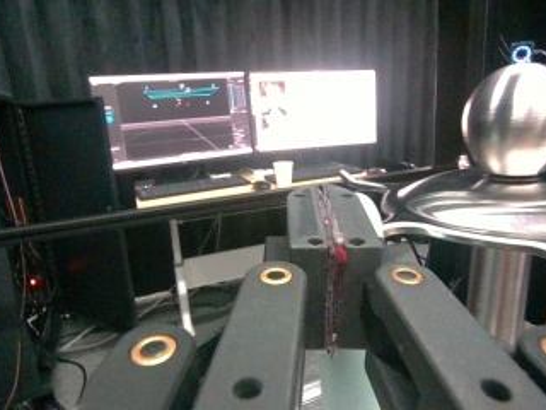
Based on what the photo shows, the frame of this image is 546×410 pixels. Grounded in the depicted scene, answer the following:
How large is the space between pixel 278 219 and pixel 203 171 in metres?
0.58

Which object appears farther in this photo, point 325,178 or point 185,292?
point 185,292

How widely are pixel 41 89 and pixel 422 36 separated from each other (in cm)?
213.2

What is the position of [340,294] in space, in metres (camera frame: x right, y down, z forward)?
(0.015, 0.020, 0.084)

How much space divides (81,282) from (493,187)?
1938 millimetres

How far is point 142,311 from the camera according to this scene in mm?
1971

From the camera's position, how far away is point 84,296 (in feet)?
5.82

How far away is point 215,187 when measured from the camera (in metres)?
1.44

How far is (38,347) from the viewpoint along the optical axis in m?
1.44

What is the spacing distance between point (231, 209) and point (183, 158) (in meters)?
0.55

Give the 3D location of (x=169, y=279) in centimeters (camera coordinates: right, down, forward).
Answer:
(-58.1, 42.0, 211.2)

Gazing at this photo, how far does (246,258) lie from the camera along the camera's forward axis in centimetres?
175.1

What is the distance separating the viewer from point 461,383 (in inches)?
1.89

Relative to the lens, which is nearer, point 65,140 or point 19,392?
point 19,392

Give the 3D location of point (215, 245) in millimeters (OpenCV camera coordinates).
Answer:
(-301, 213, 1978)

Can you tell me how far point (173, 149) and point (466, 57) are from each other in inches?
47.01

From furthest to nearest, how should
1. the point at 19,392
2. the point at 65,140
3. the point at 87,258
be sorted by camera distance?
the point at 87,258 > the point at 65,140 > the point at 19,392

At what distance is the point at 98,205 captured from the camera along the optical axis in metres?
1.52

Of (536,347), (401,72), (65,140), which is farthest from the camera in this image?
(401,72)

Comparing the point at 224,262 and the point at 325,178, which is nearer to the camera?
the point at 325,178

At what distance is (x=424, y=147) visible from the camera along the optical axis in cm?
246.0

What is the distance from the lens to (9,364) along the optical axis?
1213 millimetres

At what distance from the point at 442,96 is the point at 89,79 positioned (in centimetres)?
132.6
